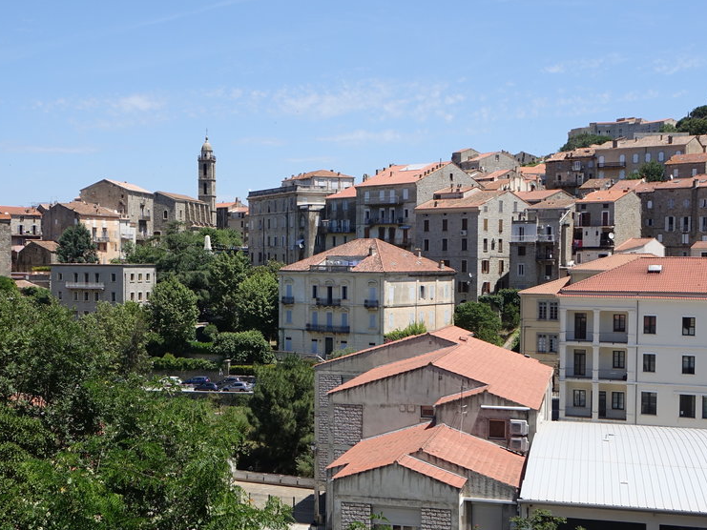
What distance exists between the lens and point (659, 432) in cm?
2761

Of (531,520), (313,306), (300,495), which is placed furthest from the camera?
(313,306)

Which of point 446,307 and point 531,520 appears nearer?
point 531,520

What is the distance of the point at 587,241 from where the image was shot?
7126 centimetres

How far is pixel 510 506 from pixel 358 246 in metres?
38.5

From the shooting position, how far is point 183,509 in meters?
13.4

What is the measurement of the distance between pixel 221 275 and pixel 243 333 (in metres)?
9.50

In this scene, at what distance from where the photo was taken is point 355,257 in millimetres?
57843

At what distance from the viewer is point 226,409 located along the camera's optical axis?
4896 centimetres

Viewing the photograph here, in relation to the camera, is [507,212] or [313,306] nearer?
[313,306]

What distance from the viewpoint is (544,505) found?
20.5 metres

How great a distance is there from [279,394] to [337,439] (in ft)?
46.2

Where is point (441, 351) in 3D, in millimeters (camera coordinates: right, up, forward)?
(3220, -3212, 31154)

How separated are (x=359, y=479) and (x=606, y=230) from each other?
54.2 m

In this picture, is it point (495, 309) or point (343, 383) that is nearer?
point (343, 383)

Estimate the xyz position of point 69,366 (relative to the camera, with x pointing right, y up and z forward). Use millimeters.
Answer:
(-7600, -2718, 21682)

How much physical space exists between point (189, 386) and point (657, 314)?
105 feet

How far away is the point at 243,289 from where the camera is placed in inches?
2602

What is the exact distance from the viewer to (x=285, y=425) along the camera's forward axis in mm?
42254

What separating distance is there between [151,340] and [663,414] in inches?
1513

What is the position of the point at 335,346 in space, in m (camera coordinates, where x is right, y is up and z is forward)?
(-1.29, -5.70, 57.95)

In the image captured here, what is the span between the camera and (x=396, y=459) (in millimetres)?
21838

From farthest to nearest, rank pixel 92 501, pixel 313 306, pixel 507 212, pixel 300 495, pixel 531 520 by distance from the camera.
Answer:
pixel 507 212 > pixel 313 306 > pixel 300 495 > pixel 531 520 > pixel 92 501
